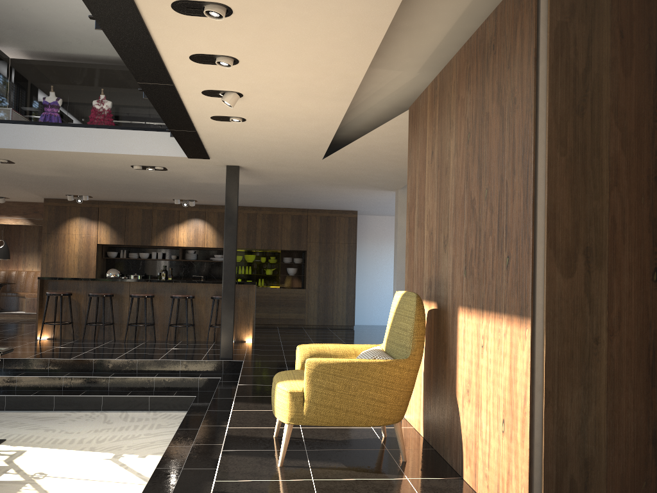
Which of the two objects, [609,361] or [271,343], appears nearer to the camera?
[609,361]

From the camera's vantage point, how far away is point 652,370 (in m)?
2.65

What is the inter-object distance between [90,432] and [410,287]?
12.5ft

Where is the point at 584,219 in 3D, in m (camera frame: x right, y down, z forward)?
(1.19, -0.16, 2.64)

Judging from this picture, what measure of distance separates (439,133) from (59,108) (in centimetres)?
2862

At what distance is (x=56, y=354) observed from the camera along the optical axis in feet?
25.7

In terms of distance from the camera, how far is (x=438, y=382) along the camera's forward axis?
3936 mm

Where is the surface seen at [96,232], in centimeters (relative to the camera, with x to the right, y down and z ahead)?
(-507, -49, 1244)

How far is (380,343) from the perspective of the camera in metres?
10.2

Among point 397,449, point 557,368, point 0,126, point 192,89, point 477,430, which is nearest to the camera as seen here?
point 557,368

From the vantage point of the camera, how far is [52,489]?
4.48 m

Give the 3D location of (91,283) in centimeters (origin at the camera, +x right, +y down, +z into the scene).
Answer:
(-401, 49, 962)

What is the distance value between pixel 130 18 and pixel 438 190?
2283 mm

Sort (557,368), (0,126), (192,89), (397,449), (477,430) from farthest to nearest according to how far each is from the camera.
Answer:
(0,126), (192,89), (397,449), (477,430), (557,368)

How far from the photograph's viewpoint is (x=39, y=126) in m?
7.28

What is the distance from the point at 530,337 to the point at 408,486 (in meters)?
1.24

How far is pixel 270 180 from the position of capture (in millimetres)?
9126

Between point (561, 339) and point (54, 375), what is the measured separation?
6612 millimetres

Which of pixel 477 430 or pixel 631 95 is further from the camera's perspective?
pixel 477 430

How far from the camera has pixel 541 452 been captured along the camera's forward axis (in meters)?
2.60

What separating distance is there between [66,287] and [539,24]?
8916 millimetres

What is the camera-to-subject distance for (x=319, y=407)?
3.53m

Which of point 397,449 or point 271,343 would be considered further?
point 271,343
